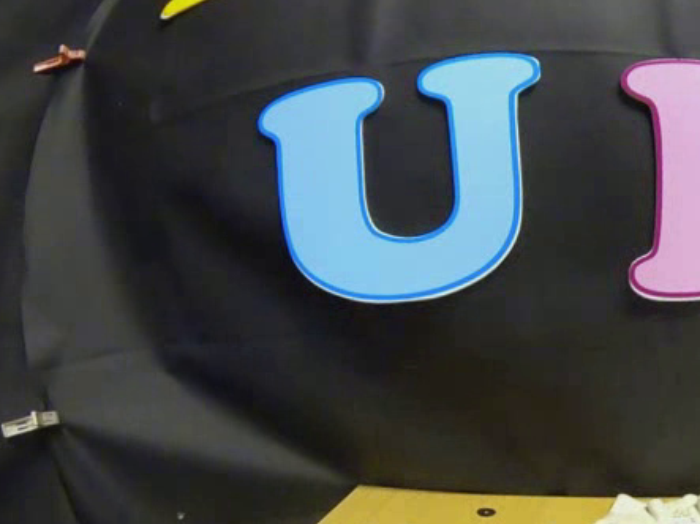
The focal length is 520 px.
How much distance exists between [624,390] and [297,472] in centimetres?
53.5

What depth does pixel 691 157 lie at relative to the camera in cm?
42.9

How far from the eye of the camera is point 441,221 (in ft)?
1.854

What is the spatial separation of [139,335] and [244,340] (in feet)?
0.715

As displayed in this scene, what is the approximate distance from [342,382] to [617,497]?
425mm

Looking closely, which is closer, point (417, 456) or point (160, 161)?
point (417, 456)

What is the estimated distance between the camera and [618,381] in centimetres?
50.0

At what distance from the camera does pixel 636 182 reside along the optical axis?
46.7cm

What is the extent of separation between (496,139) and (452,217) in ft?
0.357

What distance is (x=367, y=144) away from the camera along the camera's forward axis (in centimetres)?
60.1

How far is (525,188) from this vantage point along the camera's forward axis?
52.1cm

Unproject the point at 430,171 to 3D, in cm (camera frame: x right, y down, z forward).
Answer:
(8.4, -11.7, 56.8)

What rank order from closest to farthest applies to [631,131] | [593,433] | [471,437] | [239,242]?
[631,131], [593,433], [471,437], [239,242]

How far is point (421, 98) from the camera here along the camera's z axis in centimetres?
56.9

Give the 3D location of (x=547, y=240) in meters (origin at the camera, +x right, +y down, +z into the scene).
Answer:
(0.207, -0.031, 0.516)

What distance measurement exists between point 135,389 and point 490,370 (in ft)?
1.907

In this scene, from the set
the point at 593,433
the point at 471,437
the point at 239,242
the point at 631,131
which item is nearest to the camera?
the point at 631,131

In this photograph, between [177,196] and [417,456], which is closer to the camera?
[417,456]

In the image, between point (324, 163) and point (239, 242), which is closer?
point (324, 163)

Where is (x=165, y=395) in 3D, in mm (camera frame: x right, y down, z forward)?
(-321, 216, 786)

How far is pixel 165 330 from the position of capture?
2.629 feet

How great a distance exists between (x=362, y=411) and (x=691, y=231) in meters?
0.496

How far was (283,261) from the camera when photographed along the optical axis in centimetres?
68.3
